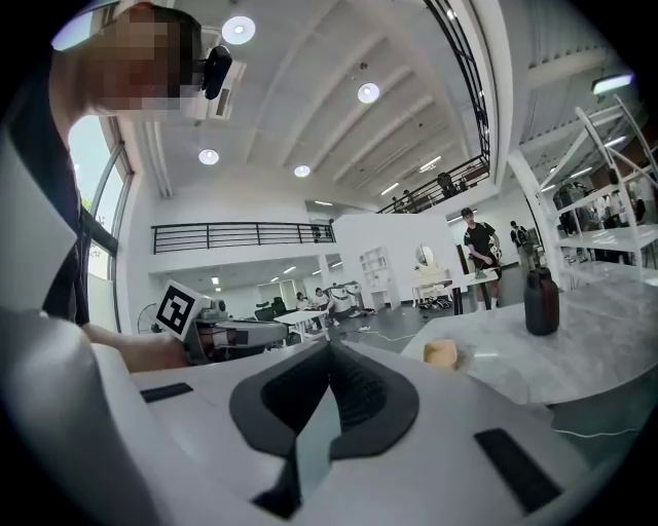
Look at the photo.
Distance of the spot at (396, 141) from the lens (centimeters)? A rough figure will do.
510 cm.
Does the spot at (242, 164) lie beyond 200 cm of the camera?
Yes.
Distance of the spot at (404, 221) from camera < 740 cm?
Yes.
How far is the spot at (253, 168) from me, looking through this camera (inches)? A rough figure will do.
198 in.
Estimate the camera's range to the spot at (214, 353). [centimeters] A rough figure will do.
18 cm.
